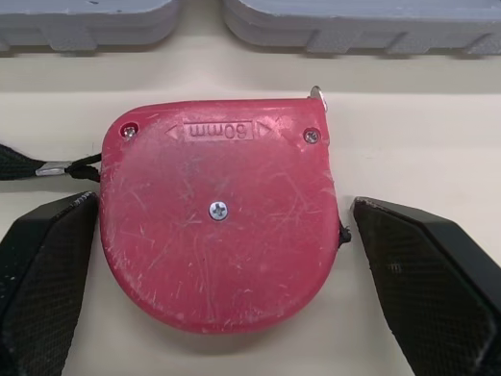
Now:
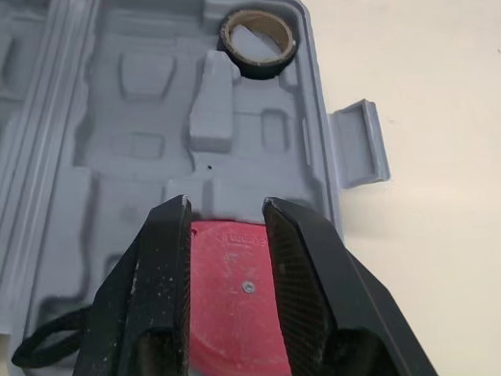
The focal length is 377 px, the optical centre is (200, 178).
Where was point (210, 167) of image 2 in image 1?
out of view
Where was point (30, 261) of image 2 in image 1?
out of view
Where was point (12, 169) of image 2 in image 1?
out of view
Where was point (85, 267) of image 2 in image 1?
out of view
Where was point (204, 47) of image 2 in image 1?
out of view
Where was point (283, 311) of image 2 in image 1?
on the gripper
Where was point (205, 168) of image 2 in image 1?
out of view
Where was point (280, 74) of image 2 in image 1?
out of view
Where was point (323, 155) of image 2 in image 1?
out of view
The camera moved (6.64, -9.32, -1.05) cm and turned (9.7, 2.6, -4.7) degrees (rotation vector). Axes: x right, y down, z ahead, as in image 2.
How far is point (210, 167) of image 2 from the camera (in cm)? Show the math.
Same point in image 1: out of view, so can't triangulate
Estimated depth ≈ 16.8 cm
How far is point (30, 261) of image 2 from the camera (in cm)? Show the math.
Same point in image 1: out of view, so can't triangulate
Estimated depth ≈ 13.4 cm
